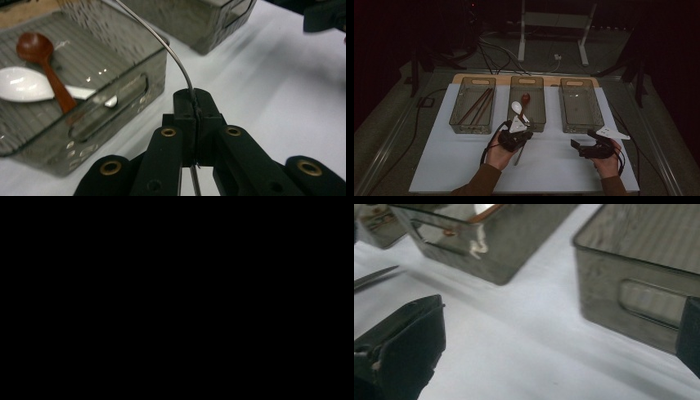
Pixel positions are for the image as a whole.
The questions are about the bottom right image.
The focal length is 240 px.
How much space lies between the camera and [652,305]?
0.472 feet

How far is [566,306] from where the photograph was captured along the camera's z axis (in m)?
0.22

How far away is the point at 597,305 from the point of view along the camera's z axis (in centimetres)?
17.6

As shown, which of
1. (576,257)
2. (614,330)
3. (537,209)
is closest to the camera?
(576,257)

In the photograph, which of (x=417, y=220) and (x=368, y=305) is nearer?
(x=417, y=220)

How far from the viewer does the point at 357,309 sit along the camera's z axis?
0.916 ft

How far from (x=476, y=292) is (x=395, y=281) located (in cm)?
11.8

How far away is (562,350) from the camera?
0.622 ft

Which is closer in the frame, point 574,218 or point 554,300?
point 554,300

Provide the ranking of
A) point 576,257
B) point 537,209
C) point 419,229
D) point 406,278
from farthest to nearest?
point 406,278
point 419,229
point 537,209
point 576,257

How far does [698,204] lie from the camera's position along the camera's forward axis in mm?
266

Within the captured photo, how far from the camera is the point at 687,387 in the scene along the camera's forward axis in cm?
15.3

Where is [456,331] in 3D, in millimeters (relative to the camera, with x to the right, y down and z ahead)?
(-65, 27, 226)

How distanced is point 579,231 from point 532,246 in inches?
4.49

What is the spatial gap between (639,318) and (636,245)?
0.12 metres

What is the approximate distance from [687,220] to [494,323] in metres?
0.24

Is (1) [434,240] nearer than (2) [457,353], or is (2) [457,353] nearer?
(2) [457,353]

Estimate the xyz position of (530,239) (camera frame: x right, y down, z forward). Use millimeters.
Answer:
(4, -69, 259)

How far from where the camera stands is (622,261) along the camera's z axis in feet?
0.43

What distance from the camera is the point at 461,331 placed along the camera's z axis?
0.736 ft

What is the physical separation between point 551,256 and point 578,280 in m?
0.10

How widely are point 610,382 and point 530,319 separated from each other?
84 mm

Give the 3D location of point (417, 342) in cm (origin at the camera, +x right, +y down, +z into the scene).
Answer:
(-3.1, 1.2, 7.1)
